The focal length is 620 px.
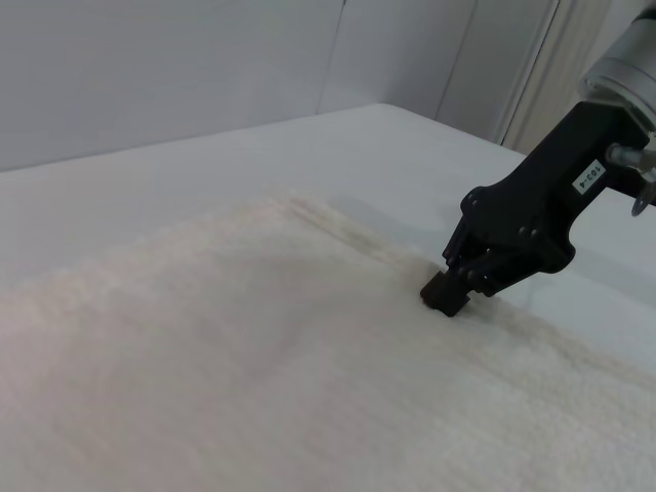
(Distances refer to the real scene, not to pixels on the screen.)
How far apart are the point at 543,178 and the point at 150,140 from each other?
0.988ft

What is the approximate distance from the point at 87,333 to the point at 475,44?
0.890 metres

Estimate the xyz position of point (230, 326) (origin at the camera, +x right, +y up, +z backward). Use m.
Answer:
(-0.046, -0.040, -0.319)

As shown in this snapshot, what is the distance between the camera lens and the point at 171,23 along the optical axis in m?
0.455

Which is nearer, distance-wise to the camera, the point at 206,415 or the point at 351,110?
the point at 206,415

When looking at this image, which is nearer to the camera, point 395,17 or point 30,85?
point 30,85

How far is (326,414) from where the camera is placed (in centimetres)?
28.0

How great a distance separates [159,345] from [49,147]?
200mm

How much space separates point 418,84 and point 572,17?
0.469 metres

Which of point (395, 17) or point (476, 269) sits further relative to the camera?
point (395, 17)

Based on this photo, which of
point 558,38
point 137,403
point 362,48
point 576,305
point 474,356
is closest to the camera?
point 137,403

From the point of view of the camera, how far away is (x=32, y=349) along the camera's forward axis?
26.7 centimetres

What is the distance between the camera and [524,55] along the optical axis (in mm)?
1148

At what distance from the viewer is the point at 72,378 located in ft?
0.846

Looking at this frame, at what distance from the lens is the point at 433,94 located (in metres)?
0.976

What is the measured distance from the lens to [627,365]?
1.313 ft

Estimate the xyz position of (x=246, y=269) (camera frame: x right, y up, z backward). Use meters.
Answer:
(-0.045, -0.012, -0.373)

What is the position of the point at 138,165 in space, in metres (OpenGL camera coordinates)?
(-0.135, 0.062, -0.464)

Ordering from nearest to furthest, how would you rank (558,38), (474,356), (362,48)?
(474,356)
(362,48)
(558,38)

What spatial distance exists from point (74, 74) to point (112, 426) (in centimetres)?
25.8

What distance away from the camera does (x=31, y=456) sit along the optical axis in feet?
0.722

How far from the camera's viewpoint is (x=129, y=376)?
26.8 centimetres

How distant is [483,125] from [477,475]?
3.265 ft
